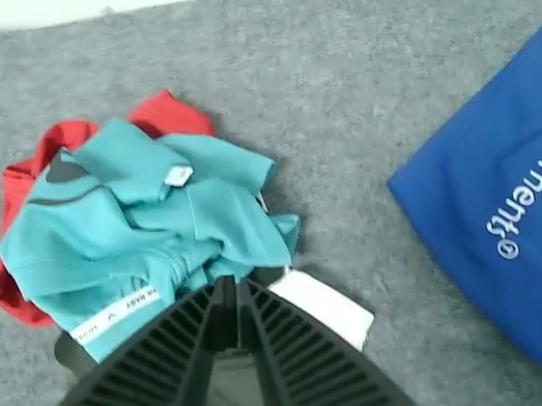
does point (238, 187) sit further than 0.2 m away from the lens
Answer yes or no.
Answer:
yes
How far back from the lens is point (107, 146)? Roughly is fine.
Answer:
About 0.34 m from the camera.
Tell me the distance from the camera to point (367, 158). Roughly is fine.
Answer:
The camera is 0.37 m from point (367, 158).
I'm trying to figure out if point (74, 186) or point (192, 361) is closer to the camera. Which?
Answer:
Point (192, 361) is closer.
Tell me how far into the scene point (9, 243) sits, measured from the camera. Roughly is fine.
Answer:
Somewhere near 0.28 m.
